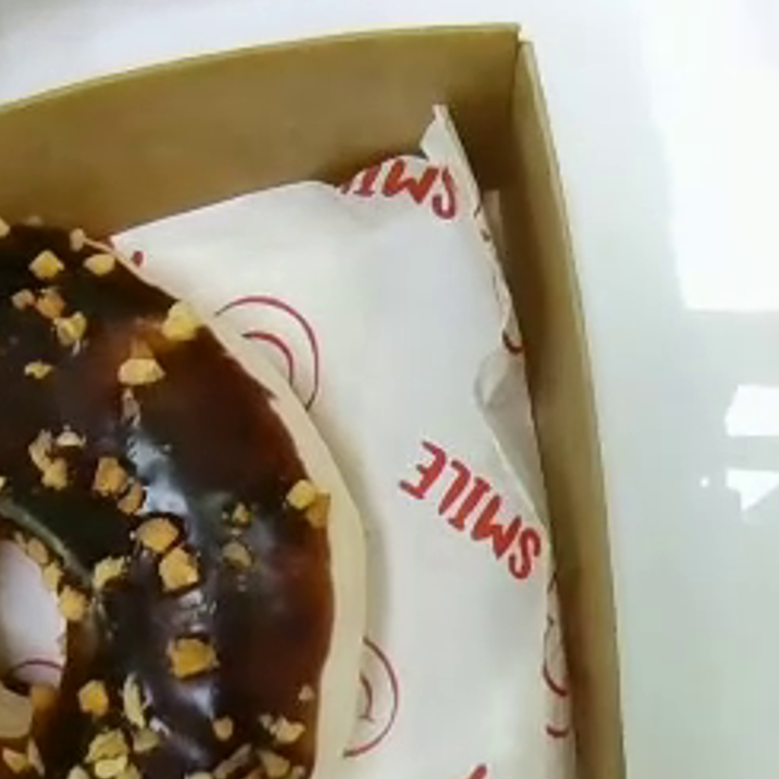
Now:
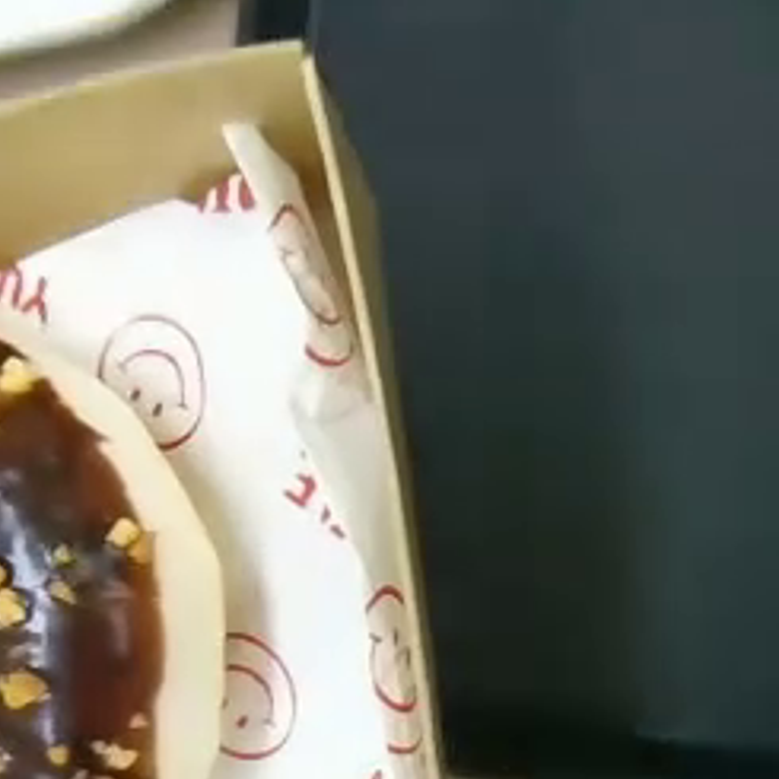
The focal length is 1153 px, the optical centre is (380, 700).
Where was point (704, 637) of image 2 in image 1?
out of view
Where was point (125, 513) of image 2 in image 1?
moved
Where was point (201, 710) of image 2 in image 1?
moved
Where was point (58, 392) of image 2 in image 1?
moved
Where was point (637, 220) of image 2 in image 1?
out of view
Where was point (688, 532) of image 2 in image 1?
out of view
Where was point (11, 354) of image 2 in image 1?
moved
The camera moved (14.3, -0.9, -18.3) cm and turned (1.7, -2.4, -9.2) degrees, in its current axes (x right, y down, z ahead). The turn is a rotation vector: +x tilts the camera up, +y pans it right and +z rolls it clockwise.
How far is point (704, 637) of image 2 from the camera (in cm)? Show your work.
Match in image 1: out of view, so can't triangulate
Depth ≈ 25.8 cm
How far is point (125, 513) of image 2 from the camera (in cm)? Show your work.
Match in image 1: it moved, so can't triangulate
Depth ≈ 11.9 cm
